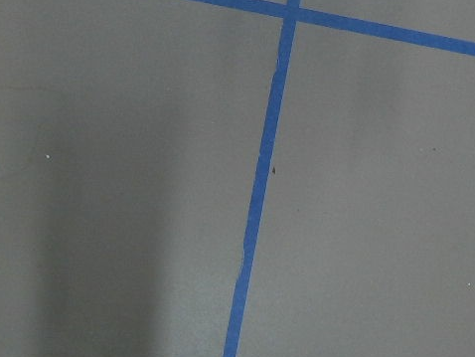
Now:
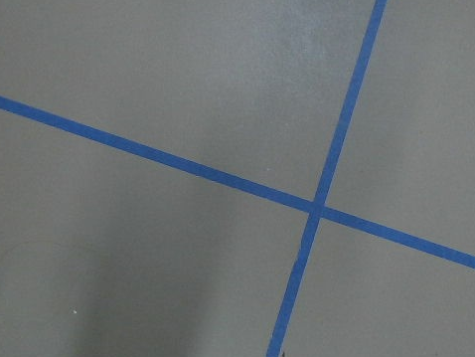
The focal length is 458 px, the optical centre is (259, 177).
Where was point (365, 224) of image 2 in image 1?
[345, 21]
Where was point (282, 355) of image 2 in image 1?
[272, 171]
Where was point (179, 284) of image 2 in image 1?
[153, 113]
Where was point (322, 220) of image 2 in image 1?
[298, 23]
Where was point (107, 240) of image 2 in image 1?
[68, 76]
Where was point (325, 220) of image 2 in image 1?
[302, 23]
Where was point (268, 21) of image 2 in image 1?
out of view
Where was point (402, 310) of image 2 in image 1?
[394, 109]
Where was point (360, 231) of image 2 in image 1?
[341, 30]
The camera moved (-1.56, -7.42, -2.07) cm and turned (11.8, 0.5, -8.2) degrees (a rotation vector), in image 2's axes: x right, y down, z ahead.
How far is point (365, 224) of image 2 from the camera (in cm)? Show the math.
In image 1: (345, 21)
Lens distortion: small
Corrected for the turn = (345, 21) rotated by (-11.8, -0.5, 8.2) degrees = (351, 133)
Parallax in y = 133 - 224 = -91 px
Pixels from centre = 133 - 177 = -44 px
Depth = (focal length * move down - pixels from centre * move ahead) / parallax = (458 * (-7.42) - (-44) * (-2.07)) / (-91) = (-3398.36 - 91.08) / (-91) = -3489.44 / (-91) = 38.3 cm
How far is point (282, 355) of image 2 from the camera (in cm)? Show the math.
In image 1: (272, 171)
Lens distortion: small
Corrected for the turn = (272, 171) rotated by (-11.8, -0.5, 8.2) degrees = (262, 268)
Parallax in y = 268 - 355 = -87 px
Pixels from centre = 268 - 177 = 91 px
Depth = (focal length * move down - pixels from centre * move ahead) / parallax = (458 * (-7.42) - 91 * (-2.07)) / (-87) = (-3398.36 - (-188.37)) / (-87) = -3209.99 / (-87) = 36.9 cm
